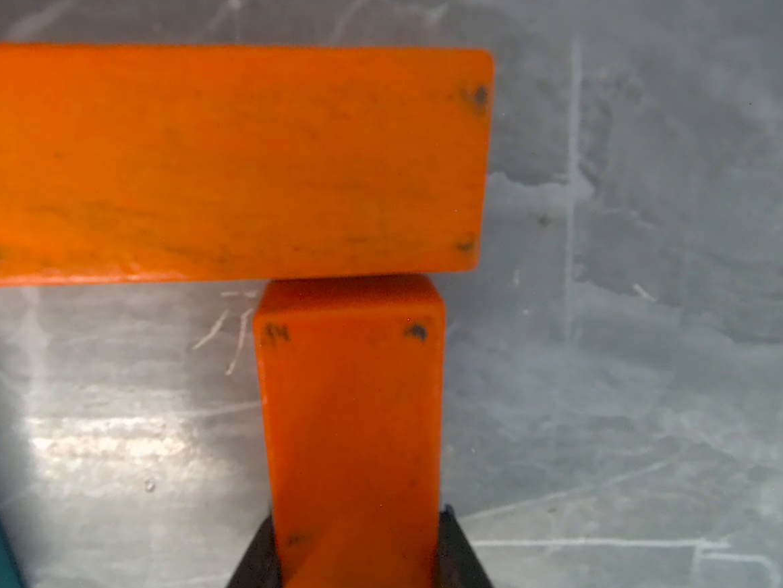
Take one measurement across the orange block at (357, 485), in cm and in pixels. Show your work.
Real size ≈ 2.8 cm
Edge pixels: (270, 485), (439, 485)
Size in pixels = 439 − 270 = 169 px
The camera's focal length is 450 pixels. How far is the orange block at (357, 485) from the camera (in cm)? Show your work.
Distance = focal length × real size ÷ size in pixels = 450 × 2.8 ÷ 169 = 7.5 cm
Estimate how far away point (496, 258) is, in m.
0.084
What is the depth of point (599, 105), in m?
0.078
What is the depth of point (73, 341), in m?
0.080
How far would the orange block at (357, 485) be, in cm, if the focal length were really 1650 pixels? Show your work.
Distance = focal length × real size ÷ size in pixels = 1650 × 2.8 ÷ 169 = 27.3 cm
